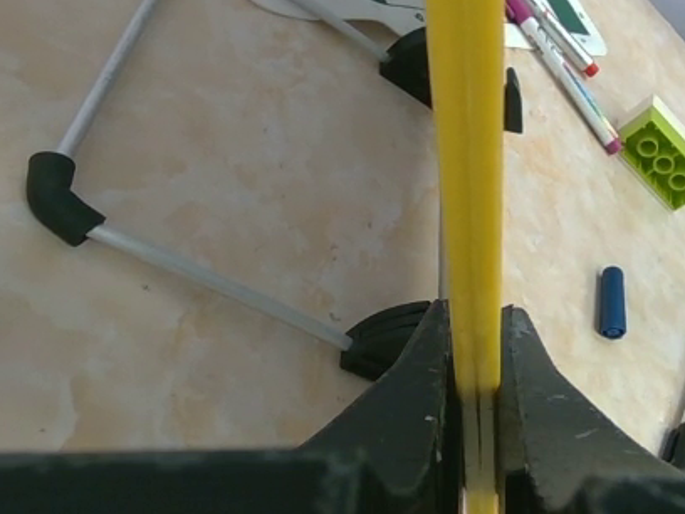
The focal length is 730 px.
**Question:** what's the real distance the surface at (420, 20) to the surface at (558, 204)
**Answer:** 12 centimeters

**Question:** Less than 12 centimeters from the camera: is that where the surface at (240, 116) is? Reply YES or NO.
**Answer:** NO

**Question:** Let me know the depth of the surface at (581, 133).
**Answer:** 42 centimeters

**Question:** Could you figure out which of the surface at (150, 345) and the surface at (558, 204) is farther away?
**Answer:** The surface at (558, 204)

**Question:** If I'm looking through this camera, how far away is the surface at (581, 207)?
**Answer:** 38 centimeters

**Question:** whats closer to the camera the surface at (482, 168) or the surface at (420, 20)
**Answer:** The surface at (482, 168)

